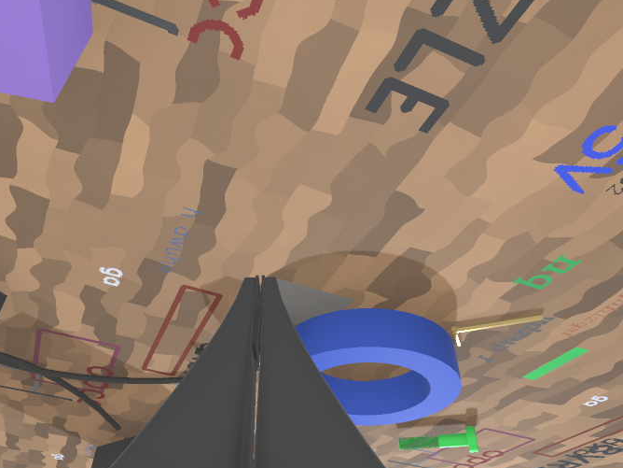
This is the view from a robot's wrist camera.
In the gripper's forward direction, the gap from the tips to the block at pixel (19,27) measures 4.9 centimetres.
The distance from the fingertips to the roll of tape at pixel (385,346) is 16.6 centimetres.
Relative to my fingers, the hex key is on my right.
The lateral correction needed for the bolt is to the right.
